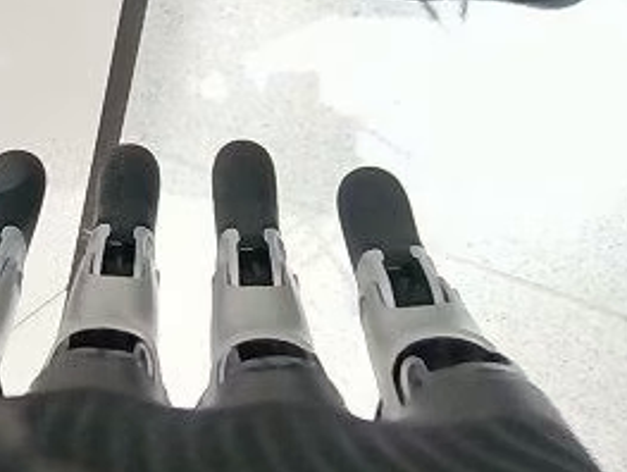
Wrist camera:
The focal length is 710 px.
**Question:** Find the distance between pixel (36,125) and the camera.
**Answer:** 38.5cm

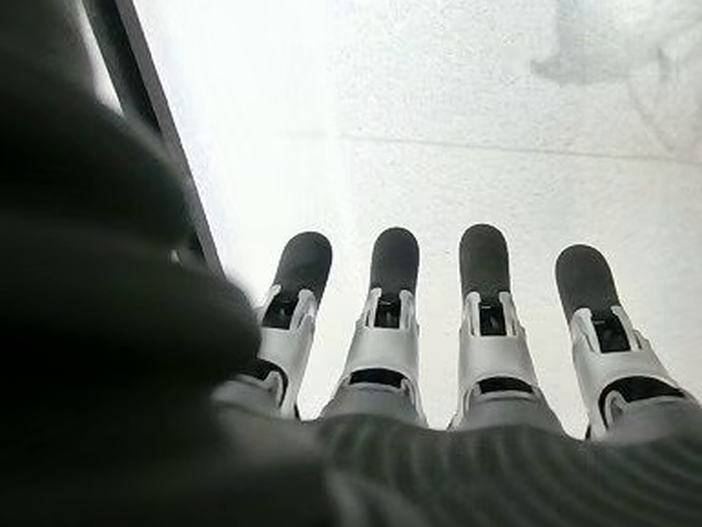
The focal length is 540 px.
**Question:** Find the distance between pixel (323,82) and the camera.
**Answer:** 61.4cm

